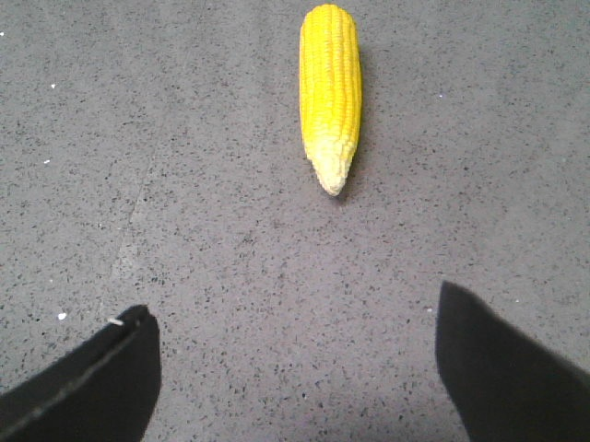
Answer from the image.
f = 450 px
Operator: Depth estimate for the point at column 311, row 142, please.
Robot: Somewhere near 313 mm.
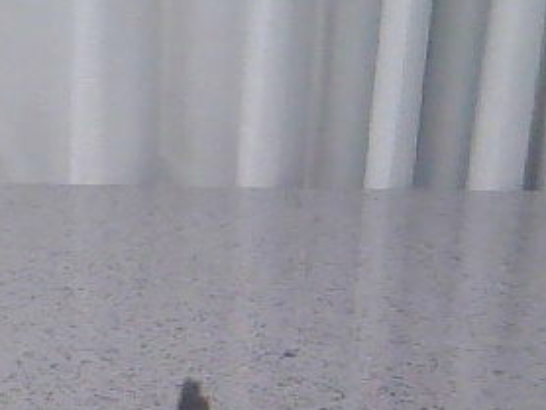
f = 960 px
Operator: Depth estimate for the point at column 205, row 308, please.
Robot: Somewhere near 486 mm.
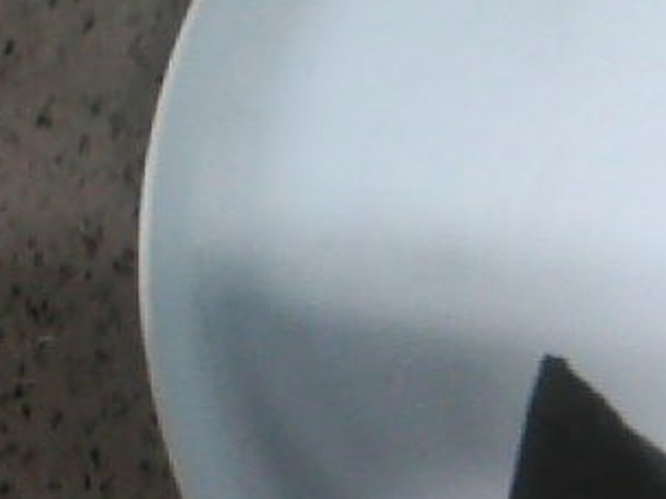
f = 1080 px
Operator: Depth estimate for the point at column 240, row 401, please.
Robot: Somewhere near 175 mm.
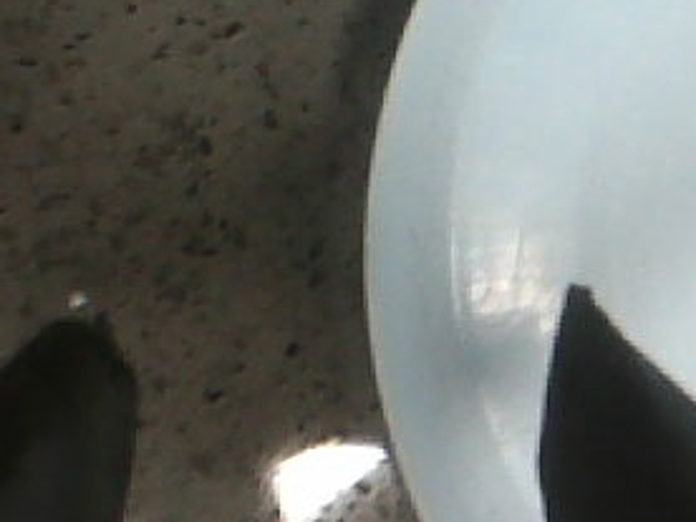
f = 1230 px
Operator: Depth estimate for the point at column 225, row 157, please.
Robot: Somewhere near 193 mm.
